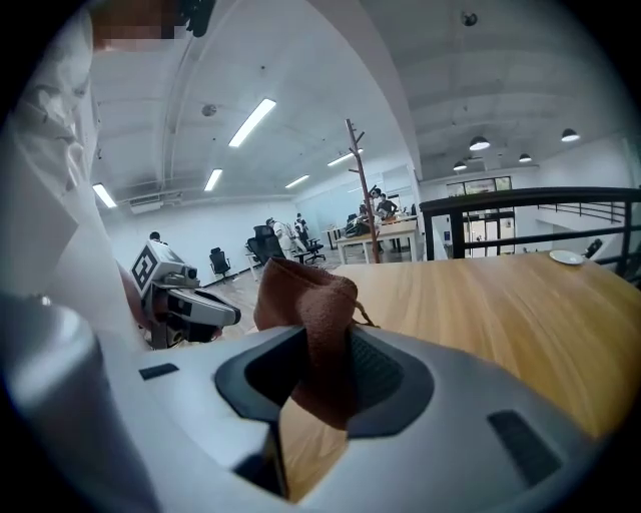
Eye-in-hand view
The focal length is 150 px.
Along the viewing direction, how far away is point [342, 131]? about 3.59 m
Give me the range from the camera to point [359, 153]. about 0.92 m
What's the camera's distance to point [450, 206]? about 0.55 m
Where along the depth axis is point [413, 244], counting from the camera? about 1.44 m
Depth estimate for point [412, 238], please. about 1.43 m
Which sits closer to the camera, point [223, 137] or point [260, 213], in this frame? point [223, 137]
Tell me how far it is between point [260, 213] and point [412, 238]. about 5.39 m
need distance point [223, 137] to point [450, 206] about 4.22 m
